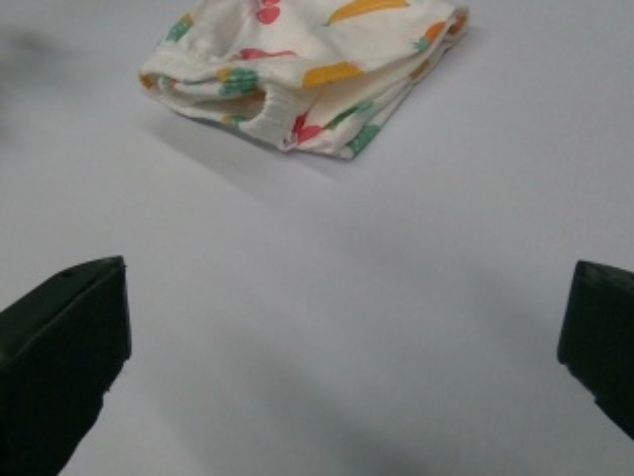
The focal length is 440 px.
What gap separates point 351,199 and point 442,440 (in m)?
0.098

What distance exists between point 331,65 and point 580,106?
0.365 ft

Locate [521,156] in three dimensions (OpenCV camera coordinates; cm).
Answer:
(8.4, -3.3, 18.4)

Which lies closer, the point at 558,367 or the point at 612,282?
the point at 612,282

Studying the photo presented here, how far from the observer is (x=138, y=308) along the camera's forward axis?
0.174m

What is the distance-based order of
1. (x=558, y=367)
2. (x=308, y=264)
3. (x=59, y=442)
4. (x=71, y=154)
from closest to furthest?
(x=59, y=442)
(x=558, y=367)
(x=308, y=264)
(x=71, y=154)

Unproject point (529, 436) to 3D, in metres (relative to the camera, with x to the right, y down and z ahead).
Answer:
(0.058, 0.055, 0.123)

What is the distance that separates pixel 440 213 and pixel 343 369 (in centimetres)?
7.2

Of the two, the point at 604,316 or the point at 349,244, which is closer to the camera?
the point at 604,316

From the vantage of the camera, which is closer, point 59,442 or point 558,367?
point 59,442

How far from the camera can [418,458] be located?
0.125 m

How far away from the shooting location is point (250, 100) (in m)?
0.210

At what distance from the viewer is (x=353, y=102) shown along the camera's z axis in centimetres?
21.0

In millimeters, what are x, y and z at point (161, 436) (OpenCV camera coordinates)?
(-51, 65, 142)

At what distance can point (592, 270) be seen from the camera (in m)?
0.083

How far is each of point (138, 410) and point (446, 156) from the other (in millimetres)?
156

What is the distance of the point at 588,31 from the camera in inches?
8.98

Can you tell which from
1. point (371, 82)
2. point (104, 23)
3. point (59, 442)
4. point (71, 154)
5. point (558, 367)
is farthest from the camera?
point (104, 23)

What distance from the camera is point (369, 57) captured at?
0.748ft

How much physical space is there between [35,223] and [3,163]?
7.1 centimetres

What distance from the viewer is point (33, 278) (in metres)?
0.195

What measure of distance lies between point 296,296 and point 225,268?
33 millimetres

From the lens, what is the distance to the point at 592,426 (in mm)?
122
